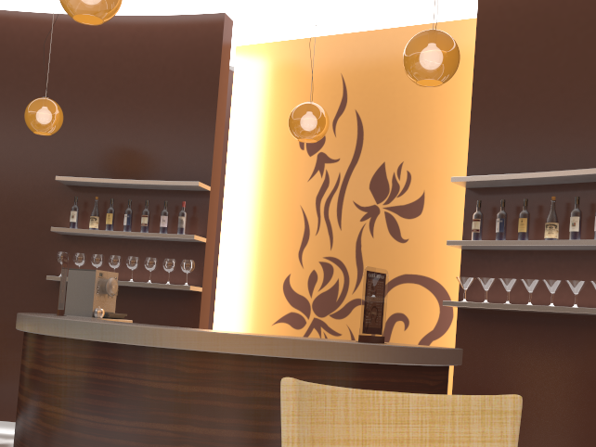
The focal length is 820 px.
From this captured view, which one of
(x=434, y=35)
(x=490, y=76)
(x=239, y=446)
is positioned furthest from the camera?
(x=490, y=76)

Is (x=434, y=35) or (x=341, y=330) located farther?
(x=341, y=330)

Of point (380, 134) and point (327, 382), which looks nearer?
point (327, 382)

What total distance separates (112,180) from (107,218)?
340mm

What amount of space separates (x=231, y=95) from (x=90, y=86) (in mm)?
1877

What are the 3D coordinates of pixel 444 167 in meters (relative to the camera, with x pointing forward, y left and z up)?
(6.95, -1.21, 0.46)

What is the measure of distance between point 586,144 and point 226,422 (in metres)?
3.11

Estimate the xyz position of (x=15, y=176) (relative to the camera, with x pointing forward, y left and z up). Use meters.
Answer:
(7.31, 2.54, 0.42)

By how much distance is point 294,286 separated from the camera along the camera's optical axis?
24.4 ft

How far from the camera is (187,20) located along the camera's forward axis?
732cm

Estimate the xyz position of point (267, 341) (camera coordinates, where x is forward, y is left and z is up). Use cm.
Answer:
(406, 15, -59)

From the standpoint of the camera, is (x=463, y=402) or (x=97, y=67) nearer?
(x=463, y=402)

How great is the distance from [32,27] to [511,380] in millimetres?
5142

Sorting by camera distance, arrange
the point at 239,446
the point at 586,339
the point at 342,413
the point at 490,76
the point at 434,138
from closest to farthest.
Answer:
the point at 342,413 → the point at 239,446 → the point at 586,339 → the point at 490,76 → the point at 434,138

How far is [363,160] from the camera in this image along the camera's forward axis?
729 cm

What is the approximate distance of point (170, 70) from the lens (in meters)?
7.29

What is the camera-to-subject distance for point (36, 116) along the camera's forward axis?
6291mm

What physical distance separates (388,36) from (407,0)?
474mm

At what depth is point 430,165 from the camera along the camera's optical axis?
7.01 meters

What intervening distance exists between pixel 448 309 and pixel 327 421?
14.5ft

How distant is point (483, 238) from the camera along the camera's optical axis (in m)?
5.92

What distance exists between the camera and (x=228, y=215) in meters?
7.85

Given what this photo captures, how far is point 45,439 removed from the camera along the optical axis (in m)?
4.41
